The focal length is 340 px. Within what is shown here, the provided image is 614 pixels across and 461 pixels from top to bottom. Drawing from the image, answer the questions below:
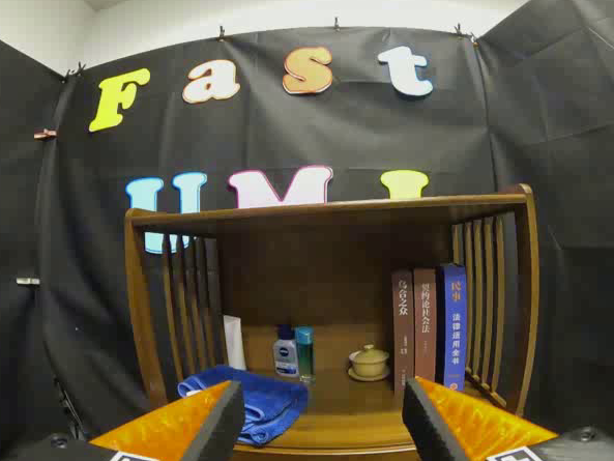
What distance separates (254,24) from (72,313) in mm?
1536

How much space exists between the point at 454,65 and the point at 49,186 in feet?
5.55

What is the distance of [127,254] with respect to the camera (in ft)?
1.37

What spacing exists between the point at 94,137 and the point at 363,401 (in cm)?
143.0

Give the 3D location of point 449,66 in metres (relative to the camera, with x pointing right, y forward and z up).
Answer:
(0.511, 1.028, 0.699)

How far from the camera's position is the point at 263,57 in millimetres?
1113

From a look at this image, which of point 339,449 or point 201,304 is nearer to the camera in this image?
point 339,449

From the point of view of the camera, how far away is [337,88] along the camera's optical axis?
41.87 inches

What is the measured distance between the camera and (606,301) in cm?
62.2

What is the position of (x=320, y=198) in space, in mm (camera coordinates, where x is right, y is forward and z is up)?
(40, 1023, 112)

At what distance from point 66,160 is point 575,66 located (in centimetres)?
189.5

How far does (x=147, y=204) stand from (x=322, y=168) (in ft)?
2.06

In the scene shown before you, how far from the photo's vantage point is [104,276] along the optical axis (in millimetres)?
1091

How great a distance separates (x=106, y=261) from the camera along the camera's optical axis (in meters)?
1.10

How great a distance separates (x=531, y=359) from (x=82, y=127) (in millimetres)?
1683

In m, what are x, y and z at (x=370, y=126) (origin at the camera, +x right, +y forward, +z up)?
(0.199, 1.035, 0.385)

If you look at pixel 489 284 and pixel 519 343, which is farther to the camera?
pixel 489 284

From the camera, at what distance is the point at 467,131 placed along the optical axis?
3.282 ft

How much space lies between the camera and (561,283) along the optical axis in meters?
0.79

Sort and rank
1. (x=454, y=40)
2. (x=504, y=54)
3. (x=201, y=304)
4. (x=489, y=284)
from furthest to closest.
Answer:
(x=454, y=40)
(x=504, y=54)
(x=201, y=304)
(x=489, y=284)

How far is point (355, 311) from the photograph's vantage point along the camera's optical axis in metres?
0.71

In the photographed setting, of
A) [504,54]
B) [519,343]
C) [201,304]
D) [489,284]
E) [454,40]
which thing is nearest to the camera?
[519,343]

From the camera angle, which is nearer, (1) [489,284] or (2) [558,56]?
(1) [489,284]
